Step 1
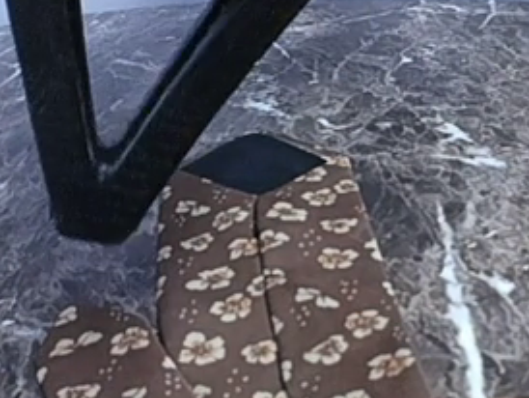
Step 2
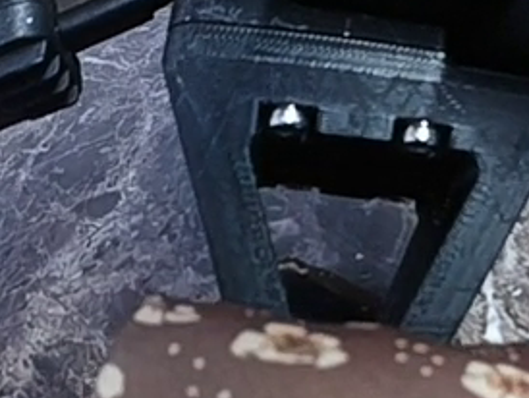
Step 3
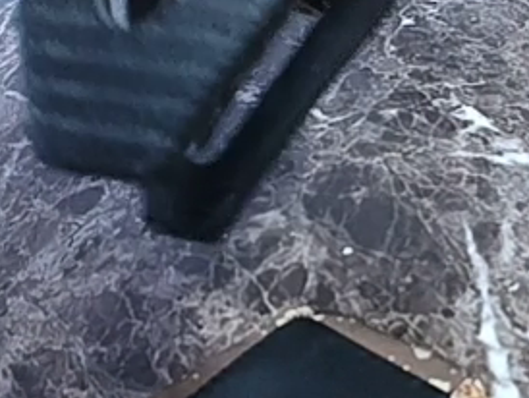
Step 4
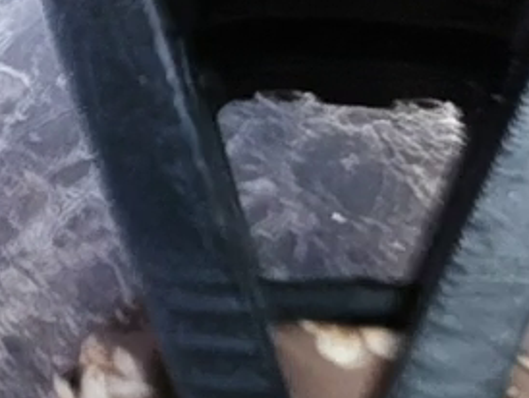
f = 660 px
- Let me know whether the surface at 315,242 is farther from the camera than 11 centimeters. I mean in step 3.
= yes
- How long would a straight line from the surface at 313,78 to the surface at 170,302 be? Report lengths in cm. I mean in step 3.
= 7
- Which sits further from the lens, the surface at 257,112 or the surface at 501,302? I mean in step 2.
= surface at 501,302
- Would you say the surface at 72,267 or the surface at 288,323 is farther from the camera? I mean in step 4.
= surface at 72,267
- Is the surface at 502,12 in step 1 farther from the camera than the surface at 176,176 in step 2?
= yes
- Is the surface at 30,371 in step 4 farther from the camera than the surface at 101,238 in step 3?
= no
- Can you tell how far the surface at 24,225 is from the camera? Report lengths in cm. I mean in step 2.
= 22
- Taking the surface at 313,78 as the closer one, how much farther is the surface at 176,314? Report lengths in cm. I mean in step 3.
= 3
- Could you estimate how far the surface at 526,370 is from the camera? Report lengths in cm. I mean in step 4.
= 6
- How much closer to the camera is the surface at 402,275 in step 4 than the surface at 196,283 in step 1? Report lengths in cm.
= 4
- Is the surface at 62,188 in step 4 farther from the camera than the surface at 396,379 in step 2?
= yes
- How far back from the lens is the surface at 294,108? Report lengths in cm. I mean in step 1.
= 30
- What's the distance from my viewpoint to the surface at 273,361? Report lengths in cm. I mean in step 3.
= 14
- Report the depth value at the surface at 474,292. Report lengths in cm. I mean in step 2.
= 10
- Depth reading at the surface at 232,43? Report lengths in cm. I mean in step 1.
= 12
